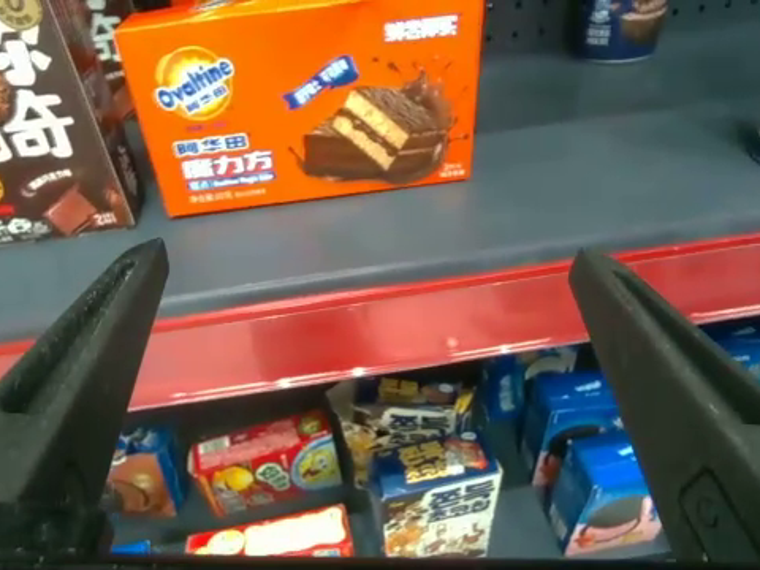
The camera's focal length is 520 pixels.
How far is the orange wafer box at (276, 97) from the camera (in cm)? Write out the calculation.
True size ≈ 17.0 cm
Endpoints: (139, 115), (476, 72)
Apparent size = √((476 − 139)² + (115 − 72)²) = 340 px
Distance = focal length × true size / apparent size = 520 × 17.0 / 340 = 26.0 cm
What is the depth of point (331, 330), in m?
0.24
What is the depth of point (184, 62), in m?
0.24
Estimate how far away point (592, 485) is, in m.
0.45
